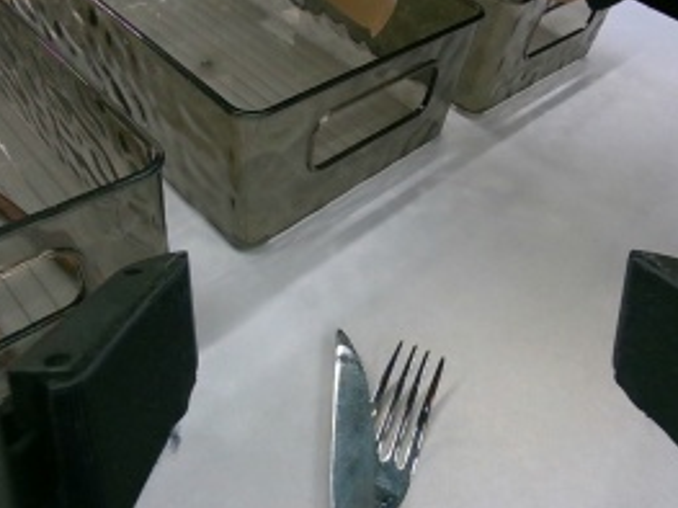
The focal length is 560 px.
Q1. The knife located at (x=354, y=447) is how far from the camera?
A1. Its depth is about 7.8 inches.

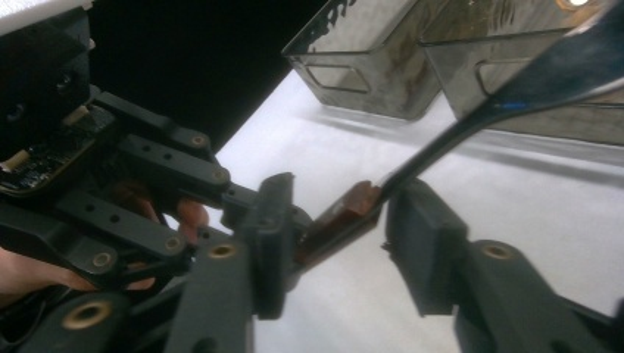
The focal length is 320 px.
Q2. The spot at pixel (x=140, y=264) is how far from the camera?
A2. Its depth is about 4.4 inches.

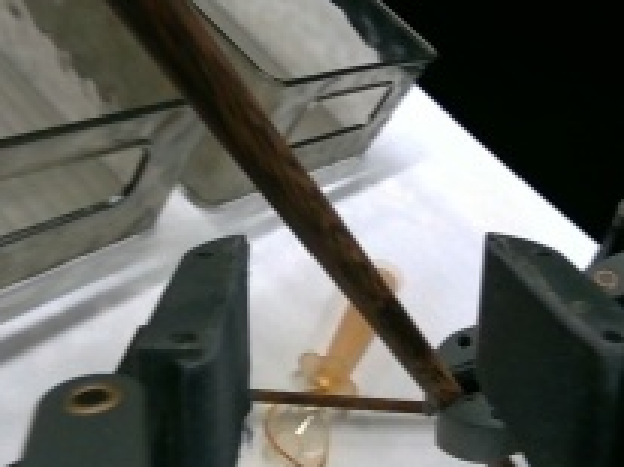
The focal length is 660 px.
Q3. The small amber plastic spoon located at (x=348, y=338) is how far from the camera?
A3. Its depth is about 11.1 inches.

